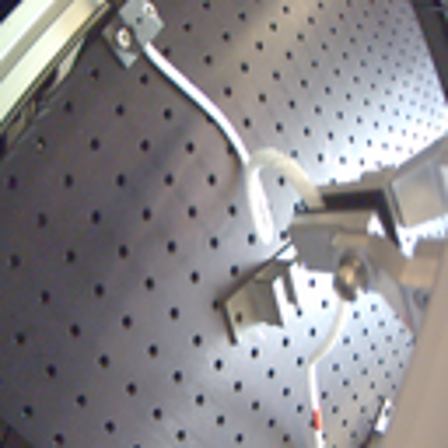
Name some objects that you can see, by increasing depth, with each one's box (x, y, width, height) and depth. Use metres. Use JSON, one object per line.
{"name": "metal bracket", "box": [102, 0, 62, 70], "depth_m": 0.225}
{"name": "metal bracket", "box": [224, 245, 74, 98], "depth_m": 0.273}

